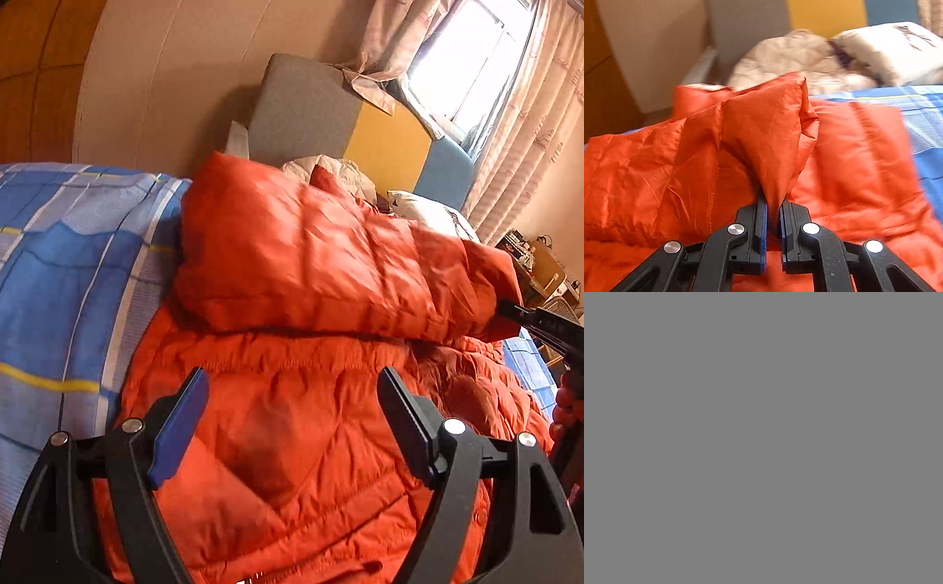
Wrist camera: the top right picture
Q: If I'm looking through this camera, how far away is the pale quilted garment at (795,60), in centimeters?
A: 71.3 cm
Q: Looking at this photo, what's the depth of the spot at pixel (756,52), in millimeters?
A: 698 mm
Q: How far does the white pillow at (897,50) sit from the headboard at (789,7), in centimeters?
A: 50.8 cm
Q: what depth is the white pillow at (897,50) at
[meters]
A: 0.514 m
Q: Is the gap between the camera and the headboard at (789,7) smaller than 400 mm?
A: no
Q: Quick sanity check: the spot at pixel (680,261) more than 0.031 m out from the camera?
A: yes
